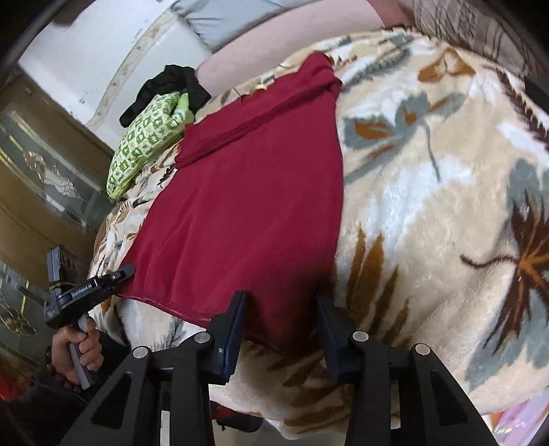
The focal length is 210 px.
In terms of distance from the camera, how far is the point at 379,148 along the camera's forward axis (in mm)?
158

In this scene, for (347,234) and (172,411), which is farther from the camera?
(347,234)

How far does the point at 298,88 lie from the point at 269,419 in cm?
41.8

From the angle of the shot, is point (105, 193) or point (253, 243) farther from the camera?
point (105, 193)

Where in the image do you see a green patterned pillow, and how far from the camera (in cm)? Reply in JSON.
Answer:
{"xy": [144, 140], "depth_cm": 57.4}

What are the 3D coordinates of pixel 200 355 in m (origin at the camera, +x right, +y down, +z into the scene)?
(-0.029, 0.043, 0.069)

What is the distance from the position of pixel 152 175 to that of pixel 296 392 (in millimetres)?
680

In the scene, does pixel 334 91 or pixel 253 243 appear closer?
pixel 253 243

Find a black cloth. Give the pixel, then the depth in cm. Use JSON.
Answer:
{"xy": [171, 85], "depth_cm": 57.1}

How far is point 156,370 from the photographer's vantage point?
61mm

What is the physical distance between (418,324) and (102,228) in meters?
1.040

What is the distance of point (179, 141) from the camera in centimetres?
56.7

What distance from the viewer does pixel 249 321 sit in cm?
12.1

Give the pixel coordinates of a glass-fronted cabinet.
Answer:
(41, 178)

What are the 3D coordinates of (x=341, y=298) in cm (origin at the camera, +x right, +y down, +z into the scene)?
(3.7, 3.1, 11.4)

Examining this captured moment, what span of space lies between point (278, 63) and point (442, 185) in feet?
1.995

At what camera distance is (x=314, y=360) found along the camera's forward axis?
11.1 centimetres

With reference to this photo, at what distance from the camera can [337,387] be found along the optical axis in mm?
94

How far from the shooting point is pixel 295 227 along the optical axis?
145 mm

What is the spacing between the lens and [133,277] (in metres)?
0.254
